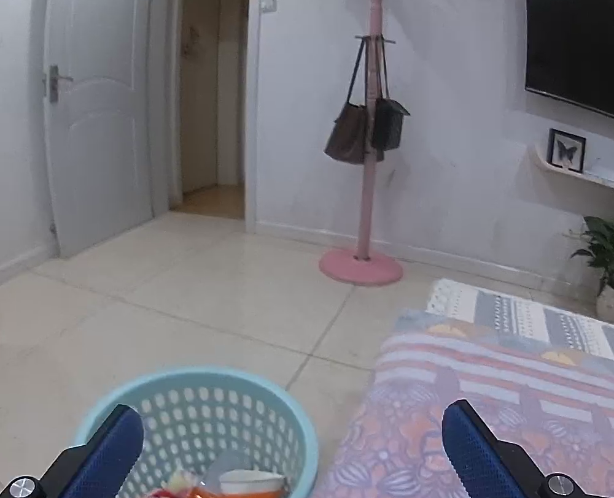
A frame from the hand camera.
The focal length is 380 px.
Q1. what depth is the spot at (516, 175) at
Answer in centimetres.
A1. 151.3 centimetres

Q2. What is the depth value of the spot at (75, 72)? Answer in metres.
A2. 1.523 metres

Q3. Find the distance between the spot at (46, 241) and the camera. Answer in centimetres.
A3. 165.9 centimetres

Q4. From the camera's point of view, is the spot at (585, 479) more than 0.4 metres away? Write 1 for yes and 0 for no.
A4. 0

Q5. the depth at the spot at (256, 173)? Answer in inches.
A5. 78.8 inches

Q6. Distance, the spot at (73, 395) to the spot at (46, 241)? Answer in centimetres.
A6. 121.5 centimetres

